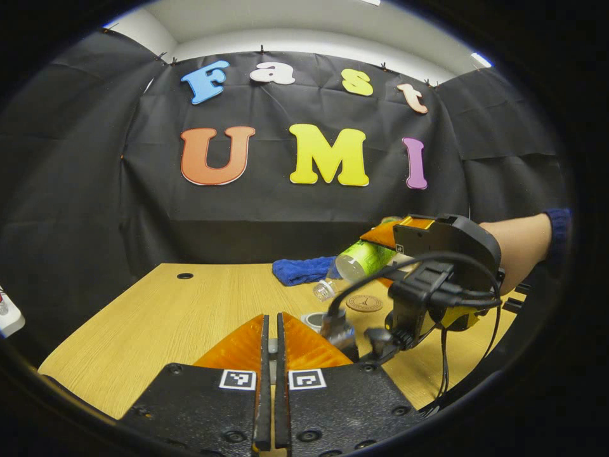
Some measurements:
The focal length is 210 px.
The camera depth at the spot at pixel 259,89 is 28.3in.
The spot at pixel 268,311 lies at roughly 14.8in from the camera.
The spot at pixel 390,121 has a depth from the camera of 33.2in.
The spot at pixel 295,256 sits 29.8in from the camera.
The camera's distance to the spot at pixel 415,117 comes out to 34.5in.
The camera depth at the spot at pixel 155,344 is 7.8in.
The spot at pixel 268,311 and the spot at pixel 295,256 sit about 15.3in from each other.
Judging by eye, the spot at pixel 214,93 is 26.7in from the camera.
